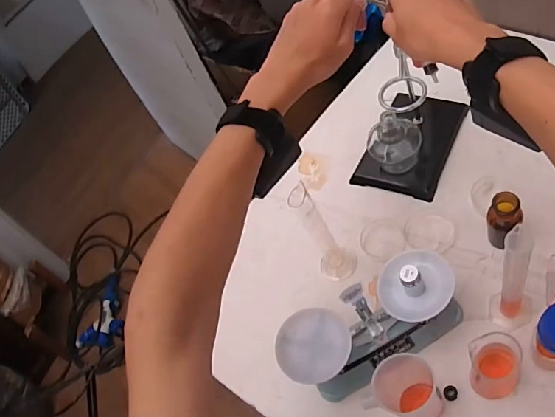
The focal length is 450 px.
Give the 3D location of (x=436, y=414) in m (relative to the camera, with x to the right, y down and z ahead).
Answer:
(0.161, 0.229, 0.437)

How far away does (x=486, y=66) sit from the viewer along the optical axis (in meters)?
0.258

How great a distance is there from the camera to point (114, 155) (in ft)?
7.055

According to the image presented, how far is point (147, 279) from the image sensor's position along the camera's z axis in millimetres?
313

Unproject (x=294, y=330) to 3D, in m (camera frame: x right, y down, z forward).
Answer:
(0.014, 0.127, 0.464)

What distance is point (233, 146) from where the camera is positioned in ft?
1.208

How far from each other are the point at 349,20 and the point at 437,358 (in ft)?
1.257

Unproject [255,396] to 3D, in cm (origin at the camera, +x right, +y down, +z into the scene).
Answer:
(-3.9, 23.5, 54.2)

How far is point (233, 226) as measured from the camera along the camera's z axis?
36.8 cm

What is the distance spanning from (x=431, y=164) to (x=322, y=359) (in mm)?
336

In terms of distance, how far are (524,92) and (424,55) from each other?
0.348 feet

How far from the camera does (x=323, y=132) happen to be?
2.493 ft

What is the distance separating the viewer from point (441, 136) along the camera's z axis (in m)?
0.637

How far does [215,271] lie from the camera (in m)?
0.344

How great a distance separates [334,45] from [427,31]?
0.404 feet

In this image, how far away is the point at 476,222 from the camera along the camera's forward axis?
1.805 ft
